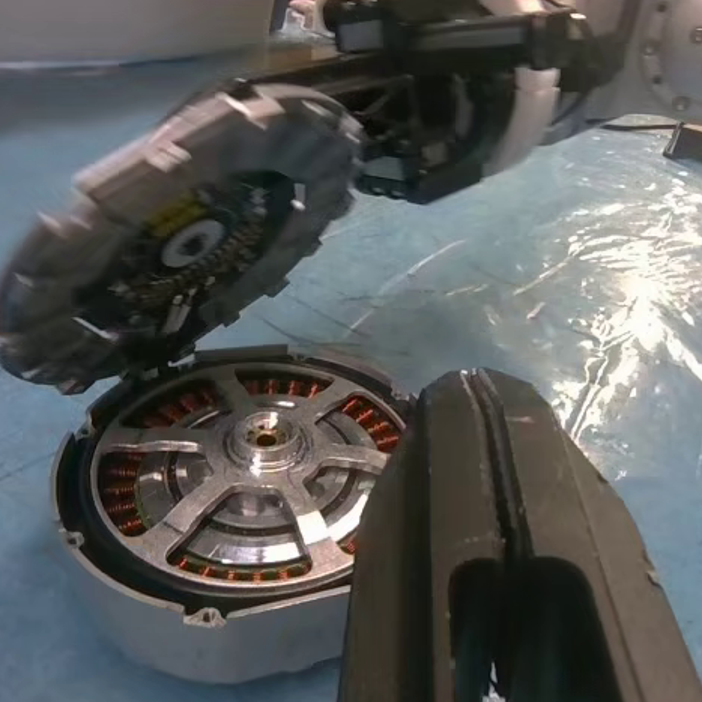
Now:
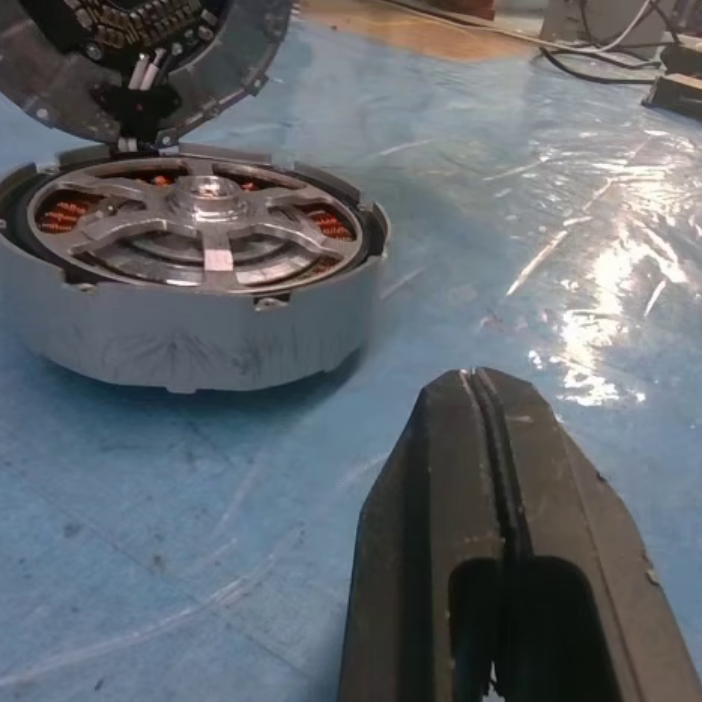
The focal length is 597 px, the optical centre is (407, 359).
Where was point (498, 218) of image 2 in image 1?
[534, 349]
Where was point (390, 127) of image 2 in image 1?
[415, 228]
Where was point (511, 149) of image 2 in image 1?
[539, 243]
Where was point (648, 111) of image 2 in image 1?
[672, 165]
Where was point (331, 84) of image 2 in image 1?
hidden
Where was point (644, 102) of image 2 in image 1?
[666, 153]
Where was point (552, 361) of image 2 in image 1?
hidden
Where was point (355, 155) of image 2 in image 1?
[383, 275]
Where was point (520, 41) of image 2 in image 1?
hidden
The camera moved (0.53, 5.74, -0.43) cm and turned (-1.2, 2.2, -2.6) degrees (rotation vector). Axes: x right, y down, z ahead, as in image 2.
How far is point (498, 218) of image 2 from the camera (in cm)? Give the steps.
Match in image 1: (534, 349)
Lens distortion: small
With the camera's turn undone = (534, 349) rotated by (1.2, -2.2, 2.6) degrees = (511, 342)
Disparity in y = 342 - 218 = 124 px
Pixels from centre = 342 - 359 = -17 px
Depth = (focal length · move down - pixels from centre · move ahead) / disparity = (597 · 5.74 - (-17) · (-0.43)) / 124 = (3426.78 - 7.31) / 124 = 3419.47 / 124 = 27.6 cm
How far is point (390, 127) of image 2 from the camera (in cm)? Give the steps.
Match in image 1: (415, 228)
Lens distortion: small
With the camera's turn undone = (415, 228) rotated by (1.2, -2.2, 2.6) degrees = (398, 215)
Disparity in y = 215 - 127 = 88 px
Pixels from centre = 215 - 359 = -144 px
Depth = (focal length · move down - pixels from centre · move ahead) / disparity = (597 · 5.74 - (-144) · (-0.43)) / 88 = (3426.78 - 61.92) / 88 = 3364.86 / 88 = 38.2 cm
